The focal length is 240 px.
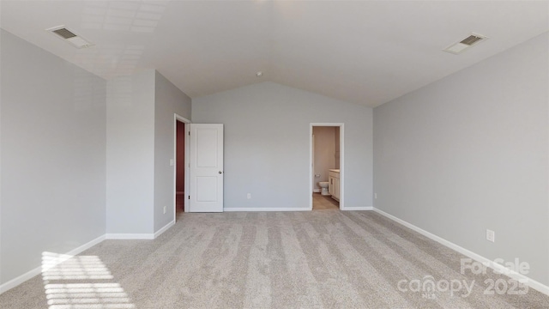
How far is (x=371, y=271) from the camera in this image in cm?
251

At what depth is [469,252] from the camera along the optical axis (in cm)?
289

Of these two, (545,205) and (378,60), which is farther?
(378,60)

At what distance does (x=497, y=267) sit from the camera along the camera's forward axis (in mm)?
2547

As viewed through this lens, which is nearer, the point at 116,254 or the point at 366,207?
the point at 116,254

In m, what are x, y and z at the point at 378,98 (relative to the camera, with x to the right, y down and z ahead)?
(2.07, -1.12, 4.77)

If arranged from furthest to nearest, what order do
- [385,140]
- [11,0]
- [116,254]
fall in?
[385,140] → [116,254] → [11,0]

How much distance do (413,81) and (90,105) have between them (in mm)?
4678

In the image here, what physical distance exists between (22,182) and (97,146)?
1.13 m

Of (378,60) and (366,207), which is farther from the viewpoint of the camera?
(366,207)

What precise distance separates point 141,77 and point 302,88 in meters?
3.17

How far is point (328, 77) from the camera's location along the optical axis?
435 cm

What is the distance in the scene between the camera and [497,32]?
225 cm

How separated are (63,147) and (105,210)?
1181mm

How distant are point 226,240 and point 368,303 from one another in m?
2.09

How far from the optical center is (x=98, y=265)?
2689 mm

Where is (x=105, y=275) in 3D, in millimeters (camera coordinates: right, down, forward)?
(-1715, 1235, 2443)

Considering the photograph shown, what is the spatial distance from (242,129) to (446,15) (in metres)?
4.02

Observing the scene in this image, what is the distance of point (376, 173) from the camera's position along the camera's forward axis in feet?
17.5

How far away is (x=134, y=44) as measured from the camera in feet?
9.39

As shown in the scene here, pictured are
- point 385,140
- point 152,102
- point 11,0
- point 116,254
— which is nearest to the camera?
point 11,0

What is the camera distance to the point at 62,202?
2.83 meters

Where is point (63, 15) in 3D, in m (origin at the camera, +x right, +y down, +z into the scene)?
(-1.90, -1.25, 2.16)
